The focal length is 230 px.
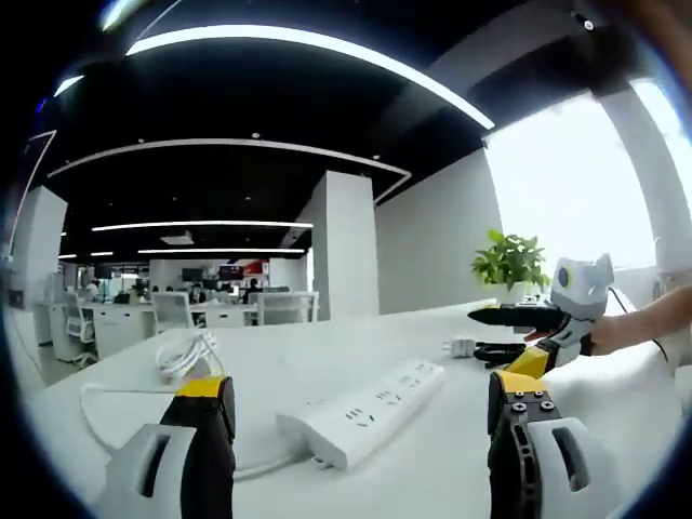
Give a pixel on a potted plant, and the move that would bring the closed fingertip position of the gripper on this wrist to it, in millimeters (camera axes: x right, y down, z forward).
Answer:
(508, 265), offset (616, -79, 653)

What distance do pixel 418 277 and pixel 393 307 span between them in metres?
0.71

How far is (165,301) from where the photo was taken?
1.58m

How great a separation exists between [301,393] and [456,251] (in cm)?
263.5

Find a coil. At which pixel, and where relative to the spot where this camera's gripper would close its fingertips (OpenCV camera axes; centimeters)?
[185, 351], offset (-28.9, 8.4, 16.7)

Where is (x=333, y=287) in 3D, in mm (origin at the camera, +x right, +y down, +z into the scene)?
(-279, 175, 2749)

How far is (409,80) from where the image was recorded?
5.179 ft

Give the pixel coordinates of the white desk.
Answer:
(433, 477)

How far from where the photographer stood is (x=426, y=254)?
116.15 inches

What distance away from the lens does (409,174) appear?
3106mm

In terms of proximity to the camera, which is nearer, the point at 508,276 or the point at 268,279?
the point at 508,276

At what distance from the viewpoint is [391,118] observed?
6.916 ft

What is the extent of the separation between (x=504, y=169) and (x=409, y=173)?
4.761 ft

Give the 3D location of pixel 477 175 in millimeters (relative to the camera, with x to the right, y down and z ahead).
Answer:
(1431, -1149, 2269)

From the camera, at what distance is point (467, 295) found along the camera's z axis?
238.0 centimetres

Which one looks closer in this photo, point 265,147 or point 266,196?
point 265,147

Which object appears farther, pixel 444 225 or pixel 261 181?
pixel 261 181

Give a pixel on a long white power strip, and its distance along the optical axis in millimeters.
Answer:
[362, 411], 178 millimeters

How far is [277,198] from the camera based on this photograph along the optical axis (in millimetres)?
3754

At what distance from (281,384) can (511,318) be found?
32.2 cm

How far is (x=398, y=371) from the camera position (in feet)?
0.85
